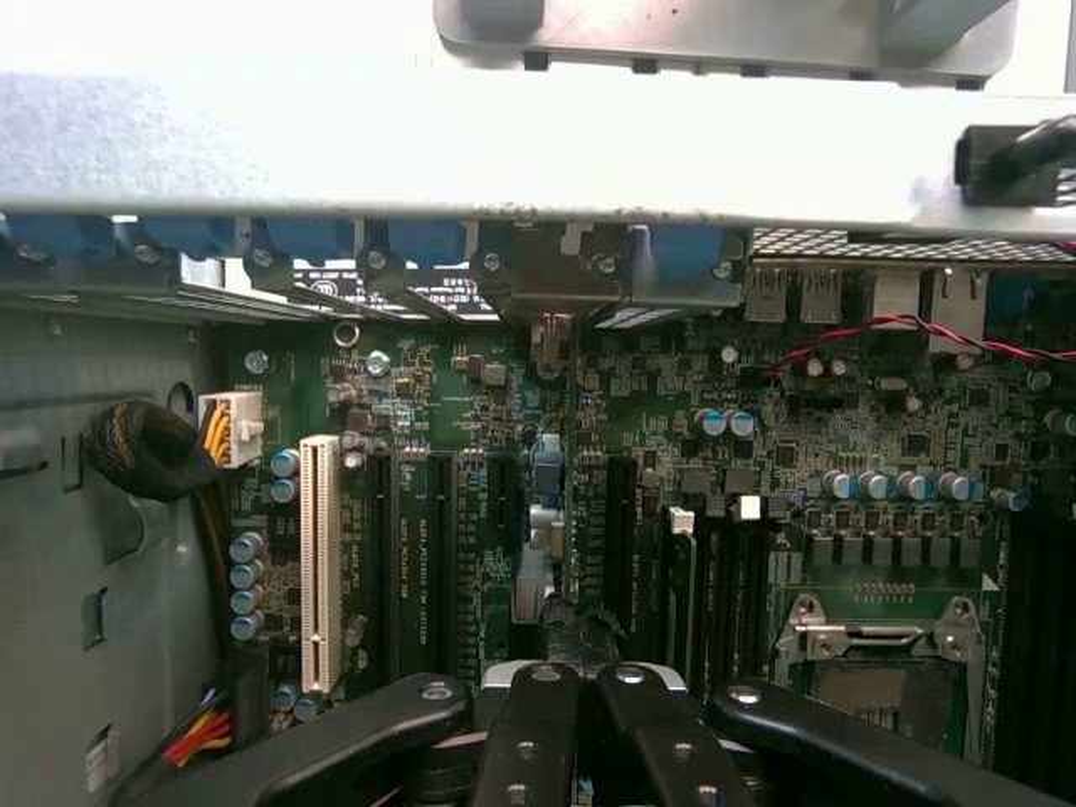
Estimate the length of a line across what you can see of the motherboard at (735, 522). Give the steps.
True size ~ 27.6 cm
Opposite edges: (231, 497), (1012, 536)
Size in the image = sqrt((1012 - 231)**2 + (536 - 497)**2) = 782 px
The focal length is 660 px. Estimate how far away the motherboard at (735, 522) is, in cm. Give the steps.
Depth = focal length * true size / size in the image = 660 * 27.6 / 782 = 23.3 cm
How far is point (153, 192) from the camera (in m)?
0.077
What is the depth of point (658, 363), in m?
0.227
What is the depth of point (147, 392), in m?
0.193
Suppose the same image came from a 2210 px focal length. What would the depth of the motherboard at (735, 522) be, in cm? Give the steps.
Depth = focal length * true size / size in the image = 2210 * 27.6 / 782 = 78.0 cm
